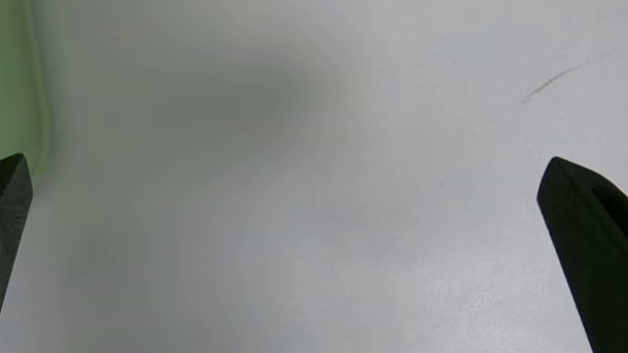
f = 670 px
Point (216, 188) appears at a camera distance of 27.7 centimeters.
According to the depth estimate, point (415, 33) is 27.3 centimeters from the camera.
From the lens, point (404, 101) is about 27.5 centimeters away.
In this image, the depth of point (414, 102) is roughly 27.5 centimeters.
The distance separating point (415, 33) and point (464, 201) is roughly 7.0 centimeters.
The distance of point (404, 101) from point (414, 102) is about 0.4 centimeters.
